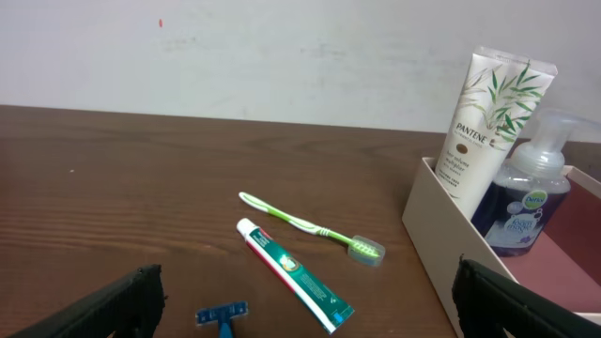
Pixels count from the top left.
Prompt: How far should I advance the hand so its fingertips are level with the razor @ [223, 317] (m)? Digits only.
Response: 0.103

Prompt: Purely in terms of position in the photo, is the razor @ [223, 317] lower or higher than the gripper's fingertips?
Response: lower

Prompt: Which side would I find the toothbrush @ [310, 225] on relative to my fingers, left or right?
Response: right

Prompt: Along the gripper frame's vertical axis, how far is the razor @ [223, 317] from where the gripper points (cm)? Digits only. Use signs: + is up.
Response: -15.2

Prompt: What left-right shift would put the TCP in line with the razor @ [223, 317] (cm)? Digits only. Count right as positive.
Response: -6.5

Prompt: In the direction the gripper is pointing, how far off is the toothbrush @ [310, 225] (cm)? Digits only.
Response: 21.6

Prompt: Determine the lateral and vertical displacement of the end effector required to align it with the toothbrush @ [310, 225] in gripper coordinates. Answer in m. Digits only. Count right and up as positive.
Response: 0.010, -0.141

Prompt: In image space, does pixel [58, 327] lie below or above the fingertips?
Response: below

